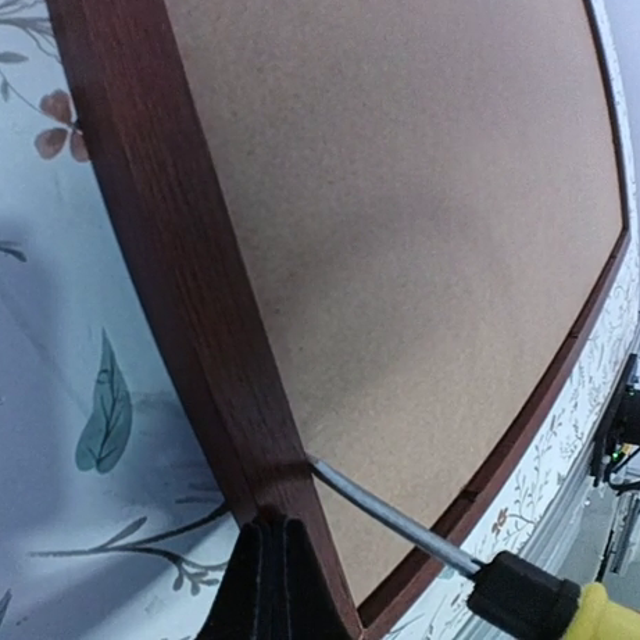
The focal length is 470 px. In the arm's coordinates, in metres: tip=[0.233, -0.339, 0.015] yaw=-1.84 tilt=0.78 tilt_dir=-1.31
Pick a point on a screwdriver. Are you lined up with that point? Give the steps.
Screwdriver: at (517, 597)
Spot straight below the gripper: (235, 515)
Error right in the image ≈ 0.011 m
Error up in the image ≈ 0.004 m
Image right, in the arm's axes = (cos(yaw), sin(yaw)) = (cos(-1.84), sin(-1.84)) = (-0.266, -0.964)
Image up, in the arm's axes = (-sin(yaw), cos(yaw)) = (0.964, -0.266)
Move = error right × image right + error up × image up = 0.011 × (-0.266, -0.964) + 0.004 × (0.964, -0.266) = (0.001, -0.012) m
Goal = tip + move = (0.233, -0.339) + (0.001, -0.012) = (0.234, -0.351) m
Length of the move = √(0.001² + (-0.012)²) = 0.012 m
Lined up (within 0.02 m)? 0.012 < 0.02, so yes
